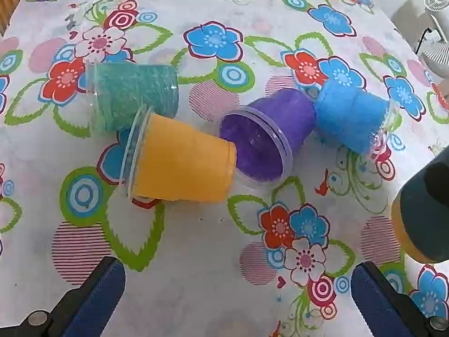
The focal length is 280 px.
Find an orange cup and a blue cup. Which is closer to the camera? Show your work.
Orange cup: at (173, 161), depth ~ 19.4 cm
Blue cup: at (351, 113), depth ~ 25.2 cm
Compare the depths: 19.4 < 25.2
Closer to the camera: orange cup
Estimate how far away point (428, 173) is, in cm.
10.6
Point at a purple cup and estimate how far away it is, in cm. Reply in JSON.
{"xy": [285, 130], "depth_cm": 21.1}
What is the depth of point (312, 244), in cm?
25.1
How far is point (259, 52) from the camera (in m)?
0.332
